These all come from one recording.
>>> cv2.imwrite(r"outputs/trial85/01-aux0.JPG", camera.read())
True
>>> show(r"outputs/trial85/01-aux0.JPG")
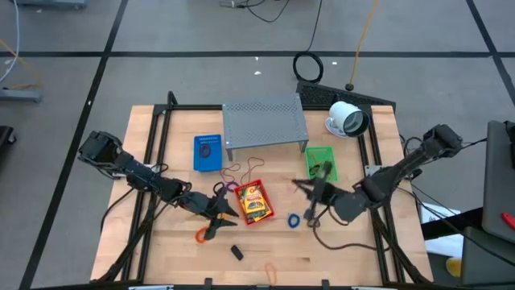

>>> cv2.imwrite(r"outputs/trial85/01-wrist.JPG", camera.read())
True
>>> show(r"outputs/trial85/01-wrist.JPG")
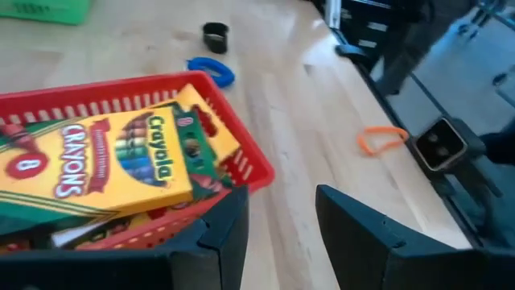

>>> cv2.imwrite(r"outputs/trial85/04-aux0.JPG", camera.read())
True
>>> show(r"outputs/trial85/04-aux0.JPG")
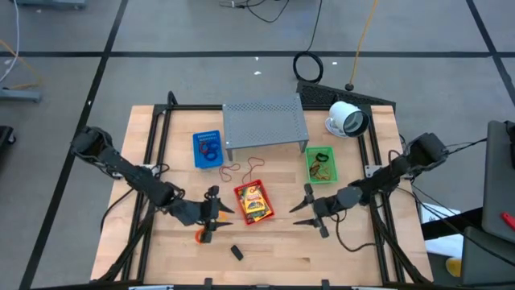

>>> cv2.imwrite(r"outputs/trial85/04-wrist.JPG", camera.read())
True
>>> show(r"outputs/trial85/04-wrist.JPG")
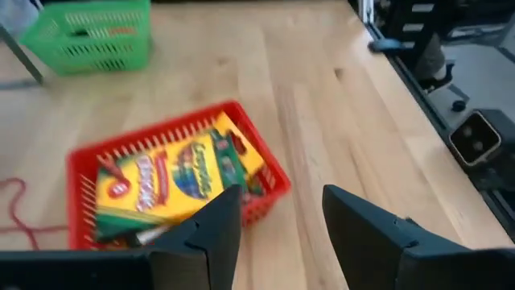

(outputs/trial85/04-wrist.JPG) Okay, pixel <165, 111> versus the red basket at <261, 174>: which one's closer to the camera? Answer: red basket at <261, 174>
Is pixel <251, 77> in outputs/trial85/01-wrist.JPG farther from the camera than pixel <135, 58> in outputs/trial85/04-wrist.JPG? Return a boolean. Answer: false
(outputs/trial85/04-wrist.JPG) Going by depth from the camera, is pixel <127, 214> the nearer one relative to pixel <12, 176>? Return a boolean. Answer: true
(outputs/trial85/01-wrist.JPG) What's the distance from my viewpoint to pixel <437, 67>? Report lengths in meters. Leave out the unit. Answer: 2.640
